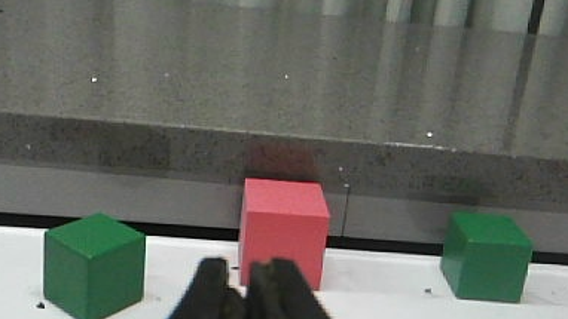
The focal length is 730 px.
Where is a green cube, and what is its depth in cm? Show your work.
Position in the image: (94, 255)
Opposite edges: (45, 267), (143, 271)
Span in pixels = sqrt((143 - 45)^2 + (271 - 267)^2) = 98 px
Physical span ≈ 6.2 cm
Depth = focal length * physical span / span in pixels = 730 * 6.2 / 98 = 46.2 cm
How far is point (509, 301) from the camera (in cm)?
53.9
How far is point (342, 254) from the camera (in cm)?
58.6
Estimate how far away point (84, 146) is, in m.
0.561
